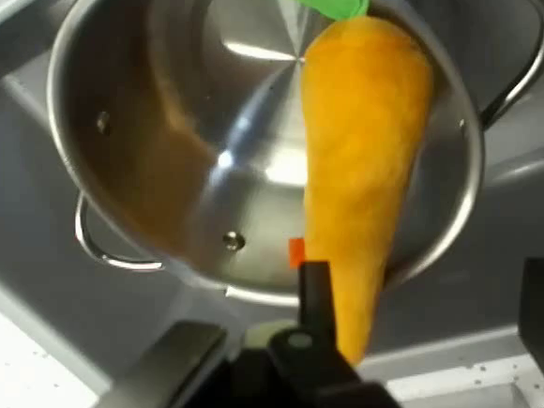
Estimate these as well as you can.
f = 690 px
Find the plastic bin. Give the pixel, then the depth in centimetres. I don't see any plastic bin in this image.
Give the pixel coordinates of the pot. (123,177)
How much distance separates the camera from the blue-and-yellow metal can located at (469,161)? This photo doesn't show any blue-and-yellow metal can.
